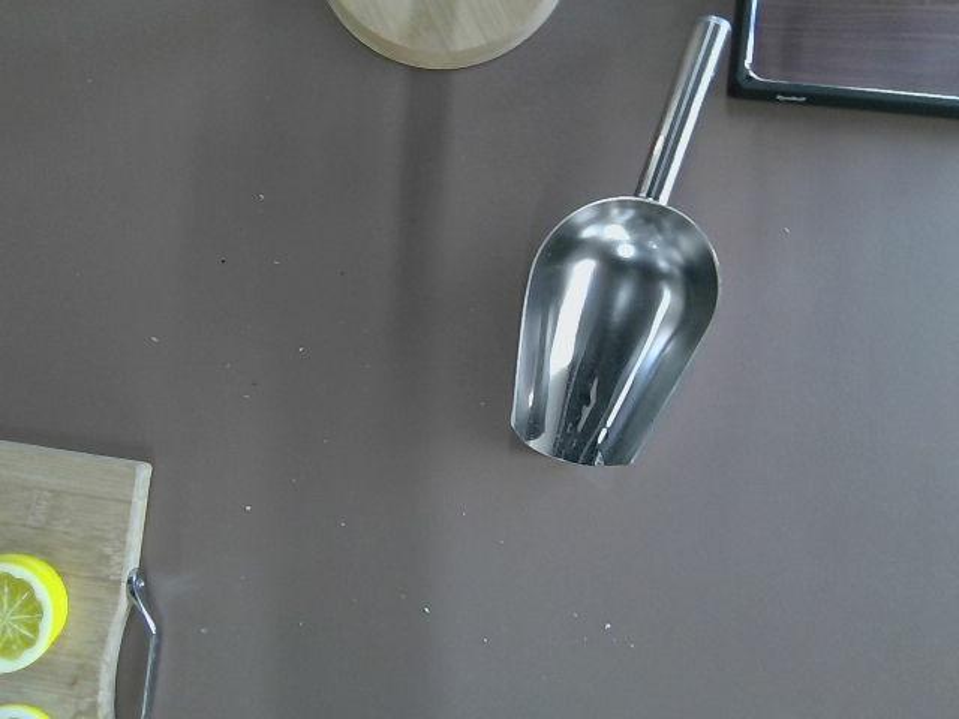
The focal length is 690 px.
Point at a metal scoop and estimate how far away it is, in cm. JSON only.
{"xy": [615, 352], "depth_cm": 37.0}
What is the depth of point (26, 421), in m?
0.40
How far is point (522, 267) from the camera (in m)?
0.40
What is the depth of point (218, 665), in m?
0.40
